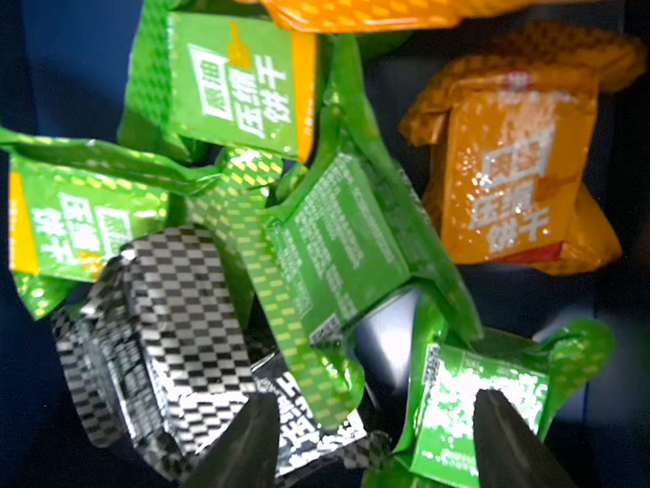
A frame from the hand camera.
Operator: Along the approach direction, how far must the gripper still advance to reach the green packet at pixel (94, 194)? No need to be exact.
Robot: 4 centimeters.
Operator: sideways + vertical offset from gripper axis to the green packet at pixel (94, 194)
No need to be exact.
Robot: The sideways and vertical offset from the gripper's axis to the green packet at pixel (94, 194) is 8 centimeters left and 4 centimeters up.
